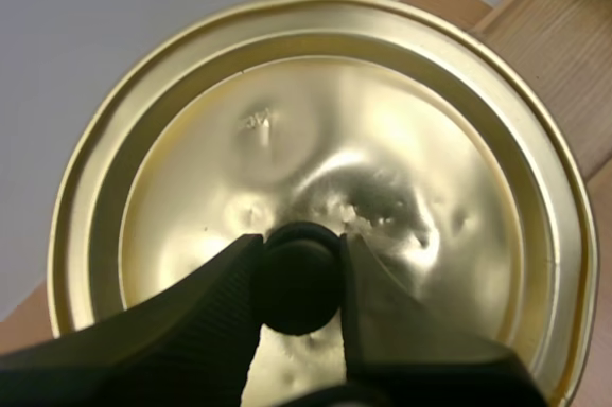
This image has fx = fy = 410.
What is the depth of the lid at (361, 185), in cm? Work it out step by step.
Actual size: about 16.1 cm
Endpoints: (77, 146), (592, 217)
Size in pixels = sqrt((592 - 77)^2 + (217 - 146)^2) = 520 px
Depth = focal length * actual size / size in pixels = 410 * 16.1 / 520 = 12.7 cm
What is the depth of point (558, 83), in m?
0.343
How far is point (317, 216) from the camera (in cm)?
13.6
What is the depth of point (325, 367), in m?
0.132
